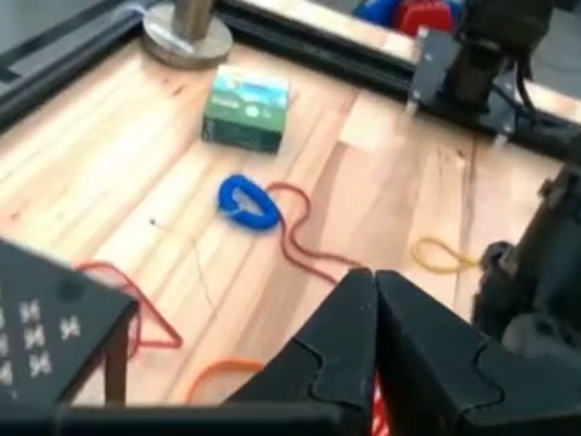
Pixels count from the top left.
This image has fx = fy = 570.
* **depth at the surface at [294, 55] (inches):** 25.9
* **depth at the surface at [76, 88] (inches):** 21.2
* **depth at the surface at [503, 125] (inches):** 24.3
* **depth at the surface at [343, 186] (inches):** 20.3
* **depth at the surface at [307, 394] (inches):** 2.4
